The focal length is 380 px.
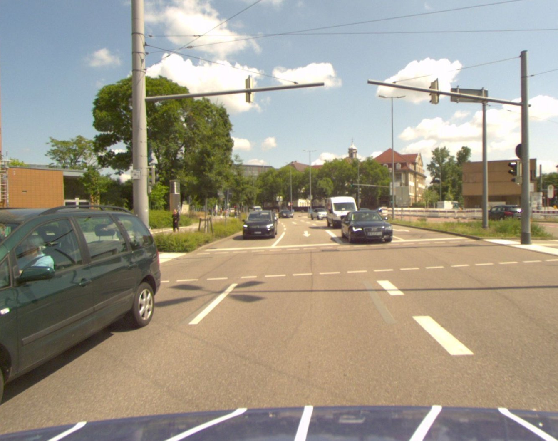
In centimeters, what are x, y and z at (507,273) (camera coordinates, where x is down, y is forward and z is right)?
(131, 902, 575)

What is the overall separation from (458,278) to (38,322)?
8.28 m

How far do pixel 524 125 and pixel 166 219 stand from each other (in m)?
26.7

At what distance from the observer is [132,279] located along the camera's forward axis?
17.6 feet

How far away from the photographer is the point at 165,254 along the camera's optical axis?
52.1 feet

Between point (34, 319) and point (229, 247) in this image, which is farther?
point (229, 247)

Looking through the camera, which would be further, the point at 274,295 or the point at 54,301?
the point at 274,295

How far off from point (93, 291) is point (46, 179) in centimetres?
3441

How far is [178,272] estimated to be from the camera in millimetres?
11708

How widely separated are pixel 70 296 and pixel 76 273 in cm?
30

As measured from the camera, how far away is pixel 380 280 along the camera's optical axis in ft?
29.3

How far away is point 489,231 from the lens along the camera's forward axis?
730 inches

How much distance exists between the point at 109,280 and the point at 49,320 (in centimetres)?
110

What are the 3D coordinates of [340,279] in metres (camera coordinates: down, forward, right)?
(1.45, 9.16, 1.55)

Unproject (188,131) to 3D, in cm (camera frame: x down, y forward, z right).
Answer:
(-1110, 4821, -1094)

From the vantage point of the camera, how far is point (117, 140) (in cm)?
5912

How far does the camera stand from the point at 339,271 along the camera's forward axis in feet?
33.9

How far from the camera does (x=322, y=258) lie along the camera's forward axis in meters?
13.0

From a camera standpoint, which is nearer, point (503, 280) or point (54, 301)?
point (54, 301)

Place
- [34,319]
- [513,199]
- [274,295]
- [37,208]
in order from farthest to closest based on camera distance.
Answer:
[513,199] > [37,208] > [274,295] > [34,319]

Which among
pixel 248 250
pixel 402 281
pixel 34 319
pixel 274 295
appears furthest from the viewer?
pixel 248 250

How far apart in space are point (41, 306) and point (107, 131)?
175ft

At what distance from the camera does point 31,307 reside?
11.7 feet
